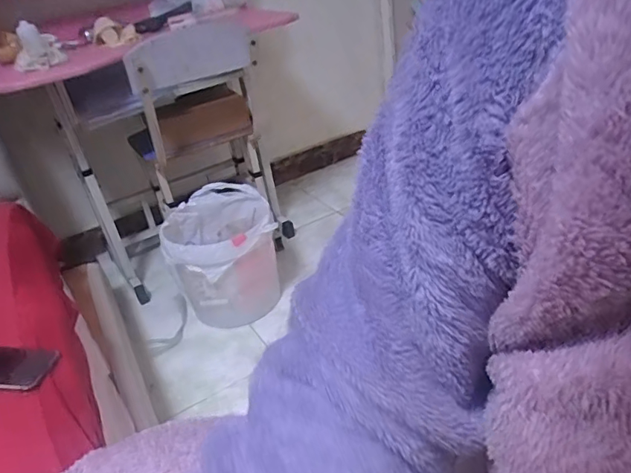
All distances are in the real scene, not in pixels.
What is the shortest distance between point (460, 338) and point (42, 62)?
1.139 m

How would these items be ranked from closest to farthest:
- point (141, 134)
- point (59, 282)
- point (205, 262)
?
point (59, 282) < point (205, 262) < point (141, 134)

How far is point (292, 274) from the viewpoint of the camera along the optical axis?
1.548m

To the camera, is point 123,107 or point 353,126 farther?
point 353,126

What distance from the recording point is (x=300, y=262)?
5.223 ft

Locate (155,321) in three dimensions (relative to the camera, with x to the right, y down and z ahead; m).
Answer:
(-0.433, 0.231, 1.379)

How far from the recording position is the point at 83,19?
1.309 metres

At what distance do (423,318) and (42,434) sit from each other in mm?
526

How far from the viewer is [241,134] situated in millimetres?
1453

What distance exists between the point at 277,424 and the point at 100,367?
757mm

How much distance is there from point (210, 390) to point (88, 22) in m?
0.973

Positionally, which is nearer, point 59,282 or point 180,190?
point 59,282

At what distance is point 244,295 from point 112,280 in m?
0.568

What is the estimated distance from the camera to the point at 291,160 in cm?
200.1

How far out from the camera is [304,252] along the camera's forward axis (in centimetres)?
162.2

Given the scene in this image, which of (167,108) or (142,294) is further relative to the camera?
(142,294)

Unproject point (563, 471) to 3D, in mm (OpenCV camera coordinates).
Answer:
(102, 96, 209)

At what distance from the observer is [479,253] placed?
0.229m

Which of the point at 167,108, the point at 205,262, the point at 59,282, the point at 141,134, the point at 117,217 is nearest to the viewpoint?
the point at 59,282

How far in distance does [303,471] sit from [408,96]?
19.7 cm

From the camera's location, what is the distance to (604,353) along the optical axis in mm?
193

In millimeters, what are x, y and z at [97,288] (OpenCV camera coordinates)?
(-561, 135, 1311)

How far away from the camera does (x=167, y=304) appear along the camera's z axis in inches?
57.98
